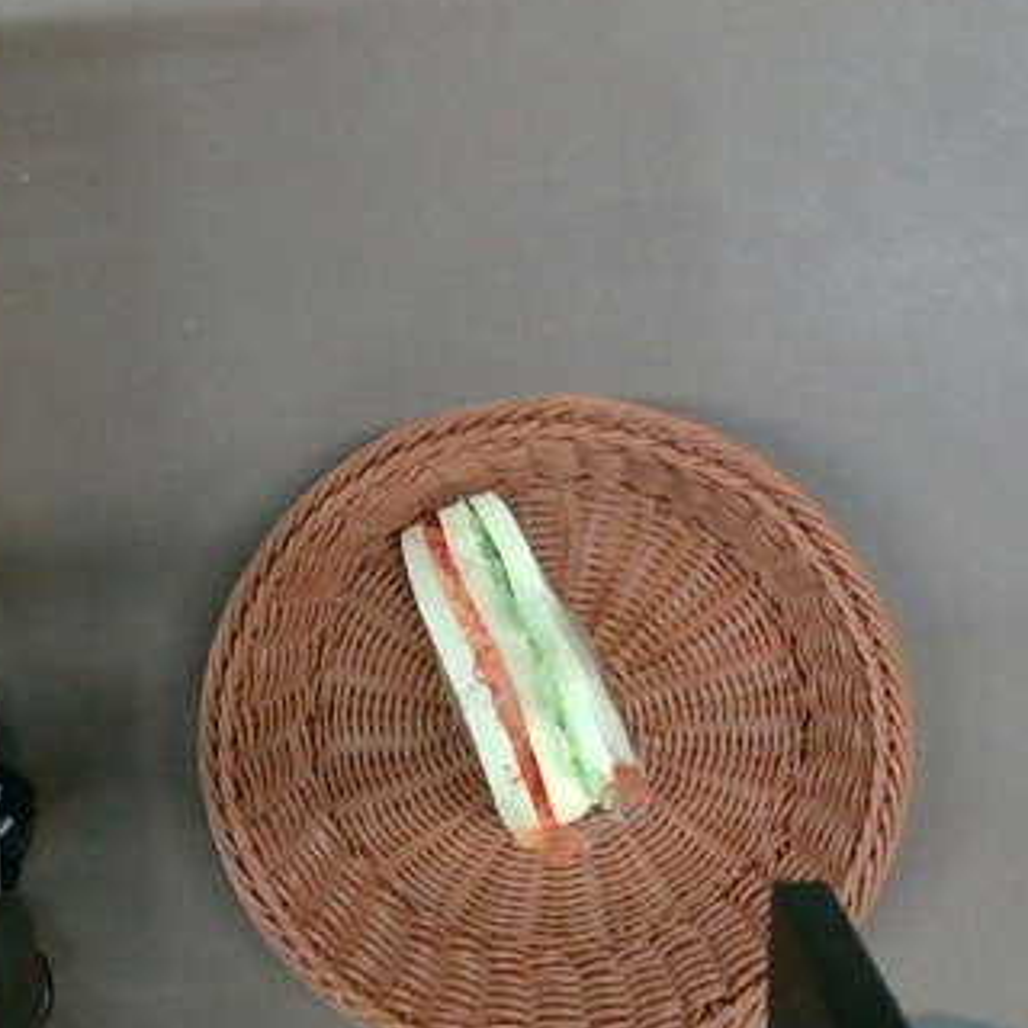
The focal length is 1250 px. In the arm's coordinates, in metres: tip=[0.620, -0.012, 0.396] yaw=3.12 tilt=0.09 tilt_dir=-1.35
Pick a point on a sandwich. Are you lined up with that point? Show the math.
Sandwich: at (515, 660)
Spot straight below the gripper: (564, 537)
Gap right in the image ≈ -0.016 m
Gap up in the image ≈ -0.037 m
Image right, in the arm's axes = (cos(yaw), sin(yaw)) = (cos(3.12), sin(3.12)) = (-1.000, 0.022)
Image up, in the arm's axes = (-sin(yaw), cos(yaw)) = (-0.022, -1.000)
Move = gap right × image right + gap up × image up = -0.016 × (-1.000, 0.022) + (-0.037) × (-0.022, -1.000) = (0.017, 0.037) m
Goal = tip + move = (0.620, -0.012) + (0.017, 0.037) = (0.637, 0.025) m
Length of the move = √(0.017² + 0.037²) = 0.041 m
Lined up (within 0.02 m)? 0.041 ≥ 0.02, so no
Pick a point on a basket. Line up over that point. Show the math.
Basket: at (377, 888)
Spot straight below the gripper: (564, 537)
Gap right in the image ≈ -0.086 m
Gap up in the image ≈ -0.159 m
Image right, in the arm's axes = (cos(yaw), sin(yaw)) = (cos(3.12), sin(3.12)) = (-1.000, 0.022)
Image up, in the arm's axes = (-sin(yaw), cos(yaw)) = (-0.022, -1.000)
Move = gap right × image right + gap up × image up = -0.086 × (-1.000, 0.022) + (-0.159) × (-0.022, -1.000) = (0.089, 0.157) m
Goal = tip + move = (0.620, -0.012) + (0.089, 0.157) = (0.709, 0.145) m
Length of the move = √(0.089² + 0.157²) = 0.180 m
Lined up to begin with (within 0.02 m)? 0.180 ≥ 0.02, so no
